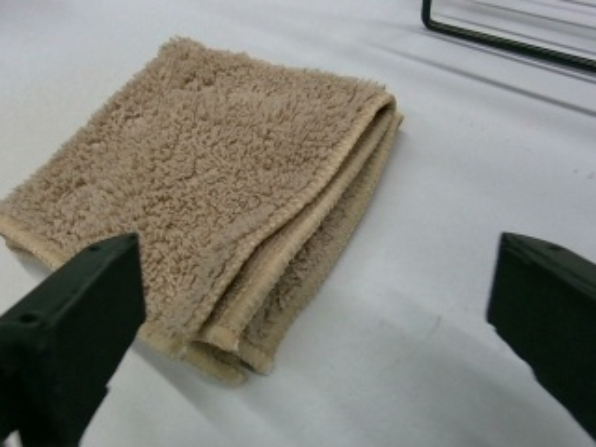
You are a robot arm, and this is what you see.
Input: Depth check: which is nearer the camera, the surface at (572, 135) or the surface at (446, 51)?
Output: the surface at (572, 135)
Input: Find the towel. Give the pixel, then the depth in centimetres.
Output: (211, 187), 15.1 cm
Input: From the camera, how far is the surface at (427, 216)? Report lengths in centimetres.
Output: 15.0 cm
